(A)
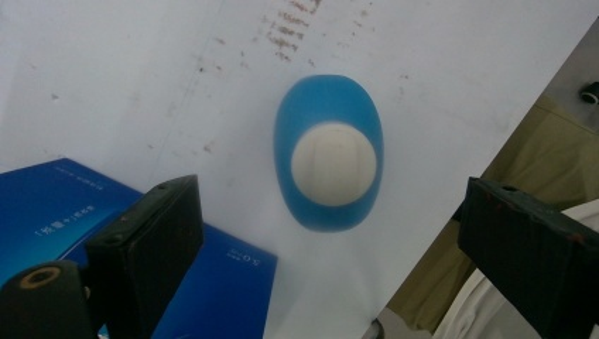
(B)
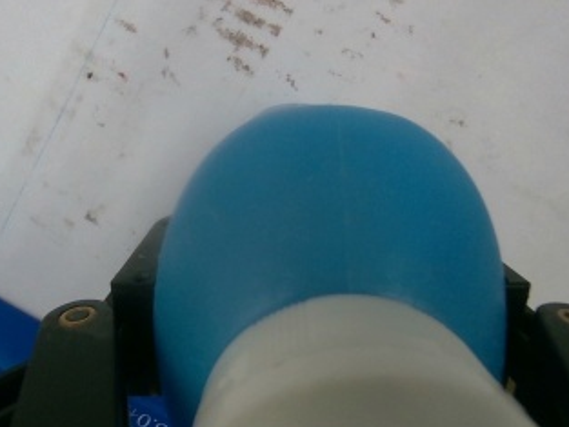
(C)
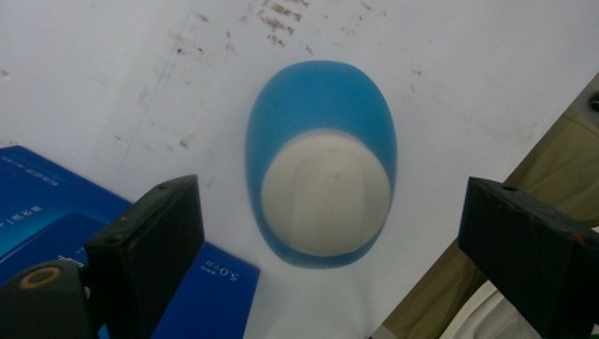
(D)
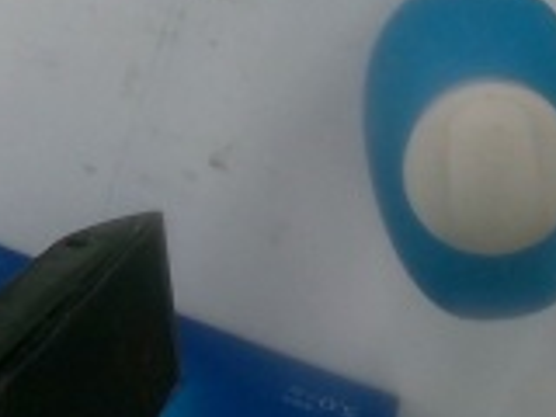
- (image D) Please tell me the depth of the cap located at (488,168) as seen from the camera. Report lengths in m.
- 0.127 meters.
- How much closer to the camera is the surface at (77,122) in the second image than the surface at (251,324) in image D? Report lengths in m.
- 0.160 meters.
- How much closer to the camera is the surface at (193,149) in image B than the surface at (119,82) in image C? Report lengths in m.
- 0.044 meters.
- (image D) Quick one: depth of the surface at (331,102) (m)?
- 0.328 meters.
